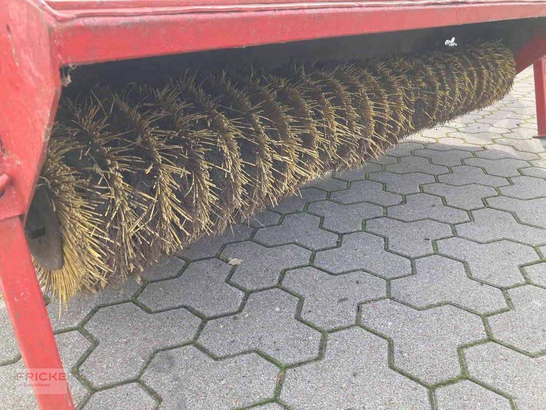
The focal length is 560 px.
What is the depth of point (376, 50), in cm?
125.8
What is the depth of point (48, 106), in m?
0.562
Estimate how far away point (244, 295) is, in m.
1.013
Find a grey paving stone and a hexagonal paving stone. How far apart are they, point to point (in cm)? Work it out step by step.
Grey paving stone: at (423, 336), depth ≈ 91.1 cm
Hexagonal paving stone: at (263, 330), depth ≈ 93.4 cm
Offset across the image ≈ 26.1 cm
Depth offset = 93.4 − 91.1 = 2.3 cm
Distance = √(offset across the image² + depth offset²) = √(26.1² + 2.3²) = 26.2 cm
